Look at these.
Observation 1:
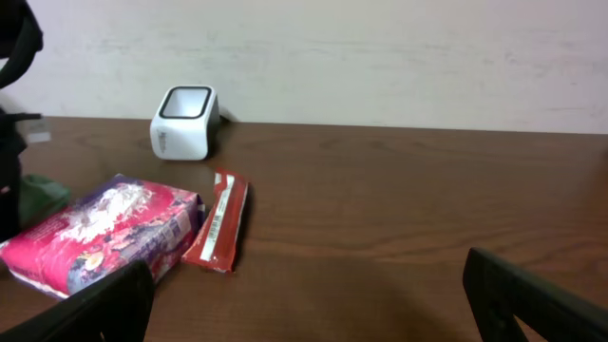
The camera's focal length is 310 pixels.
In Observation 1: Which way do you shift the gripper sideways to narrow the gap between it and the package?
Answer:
left
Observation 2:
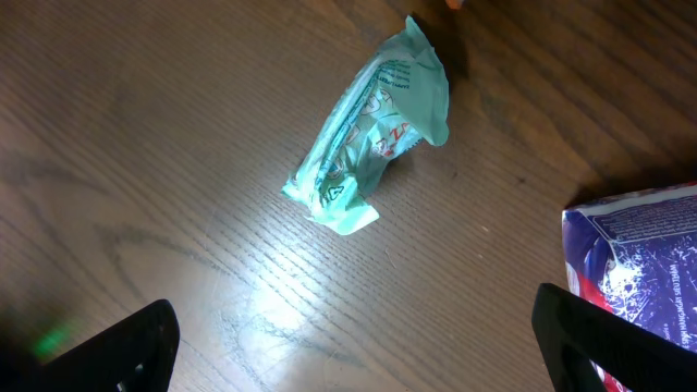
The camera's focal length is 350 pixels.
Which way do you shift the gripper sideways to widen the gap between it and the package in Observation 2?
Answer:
left
